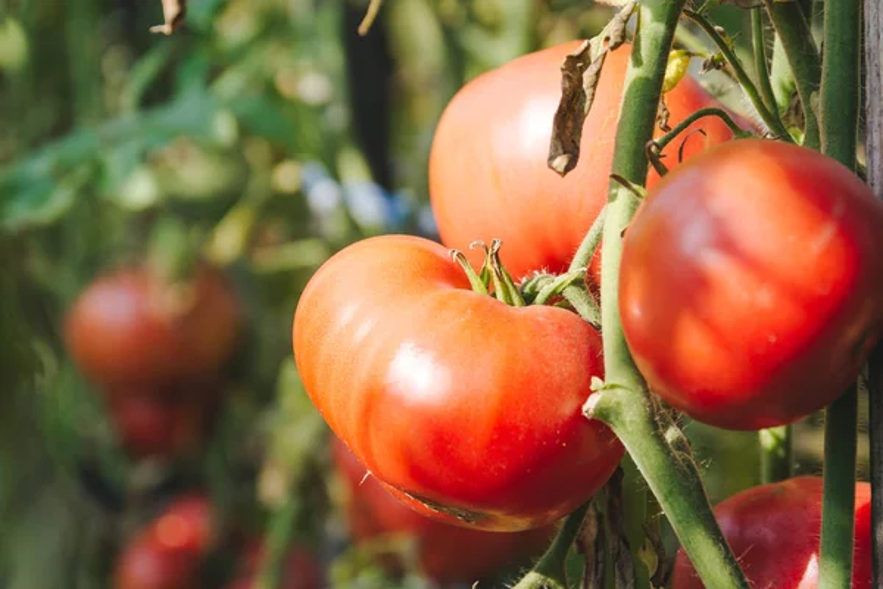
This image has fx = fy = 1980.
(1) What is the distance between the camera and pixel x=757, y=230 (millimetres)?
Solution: ~469 millimetres
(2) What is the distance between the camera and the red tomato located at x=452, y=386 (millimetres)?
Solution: ~526 millimetres
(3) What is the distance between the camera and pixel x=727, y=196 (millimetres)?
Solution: ~473 millimetres
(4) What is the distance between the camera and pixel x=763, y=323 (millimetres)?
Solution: ~469 millimetres
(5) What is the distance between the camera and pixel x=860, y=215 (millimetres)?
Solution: ~470 millimetres
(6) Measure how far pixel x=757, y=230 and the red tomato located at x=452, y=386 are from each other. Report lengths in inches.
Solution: ~3.9 inches
